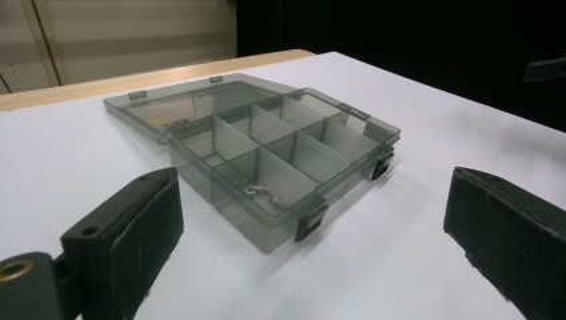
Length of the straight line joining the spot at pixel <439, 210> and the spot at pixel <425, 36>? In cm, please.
About 77.3 cm.

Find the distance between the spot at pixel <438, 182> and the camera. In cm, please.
About 31.1 cm.

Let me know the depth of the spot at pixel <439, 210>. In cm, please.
About 27.3 cm.

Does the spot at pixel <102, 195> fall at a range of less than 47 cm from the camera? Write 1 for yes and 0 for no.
1

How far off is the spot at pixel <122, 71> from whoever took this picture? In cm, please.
About 143.5 cm.

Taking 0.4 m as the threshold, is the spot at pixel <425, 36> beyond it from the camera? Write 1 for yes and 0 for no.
1

